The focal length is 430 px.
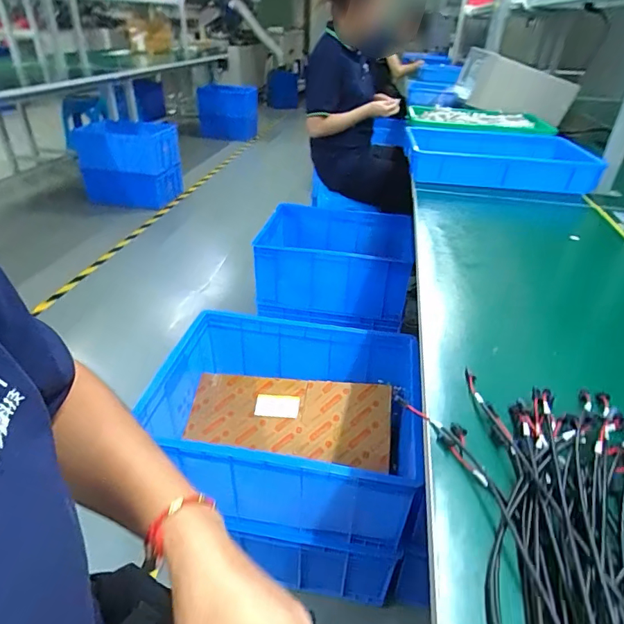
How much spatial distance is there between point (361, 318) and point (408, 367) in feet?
1.528

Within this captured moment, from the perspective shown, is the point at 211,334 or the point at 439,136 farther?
the point at 439,136

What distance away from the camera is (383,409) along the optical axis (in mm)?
934

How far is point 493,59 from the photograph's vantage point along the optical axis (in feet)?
5.205

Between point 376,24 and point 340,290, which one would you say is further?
point 376,24

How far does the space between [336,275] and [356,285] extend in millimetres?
73

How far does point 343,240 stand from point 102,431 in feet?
4.736

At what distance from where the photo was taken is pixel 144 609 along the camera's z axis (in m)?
0.368

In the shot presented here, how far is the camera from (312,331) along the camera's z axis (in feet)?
3.426

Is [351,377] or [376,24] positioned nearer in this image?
[351,377]

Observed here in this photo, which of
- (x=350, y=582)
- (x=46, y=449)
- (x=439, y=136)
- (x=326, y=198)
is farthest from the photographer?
(x=326, y=198)

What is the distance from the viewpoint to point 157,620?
14.30 inches

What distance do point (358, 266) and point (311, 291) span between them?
19.8cm

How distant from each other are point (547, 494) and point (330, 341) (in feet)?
2.363

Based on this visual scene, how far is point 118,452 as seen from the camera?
0.338 meters

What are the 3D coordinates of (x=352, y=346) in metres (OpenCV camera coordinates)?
(0.097, 0.082, 1.032)

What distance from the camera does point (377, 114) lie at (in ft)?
5.952

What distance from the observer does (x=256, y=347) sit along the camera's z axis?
1.072 meters

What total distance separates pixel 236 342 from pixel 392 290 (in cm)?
54.5

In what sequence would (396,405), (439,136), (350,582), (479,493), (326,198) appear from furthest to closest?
(326,198) → (439,136) → (396,405) → (350,582) → (479,493)

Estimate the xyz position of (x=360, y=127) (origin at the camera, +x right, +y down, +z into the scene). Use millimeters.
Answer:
(208, -799, 1869)

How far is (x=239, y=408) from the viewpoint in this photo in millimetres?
997

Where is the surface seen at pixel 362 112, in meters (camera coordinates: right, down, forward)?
(0.215, -0.843, 1.827)
